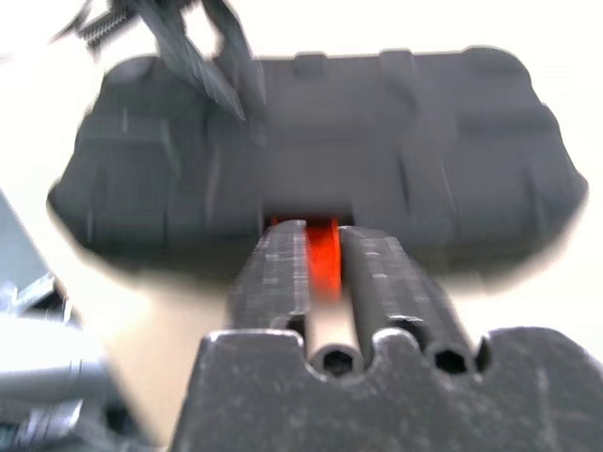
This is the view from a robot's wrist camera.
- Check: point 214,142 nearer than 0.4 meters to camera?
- Yes.
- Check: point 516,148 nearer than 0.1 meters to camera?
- No.
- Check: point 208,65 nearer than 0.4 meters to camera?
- Yes.
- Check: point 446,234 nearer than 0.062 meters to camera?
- No.
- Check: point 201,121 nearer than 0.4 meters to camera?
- Yes.
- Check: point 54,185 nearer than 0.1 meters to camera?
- No.
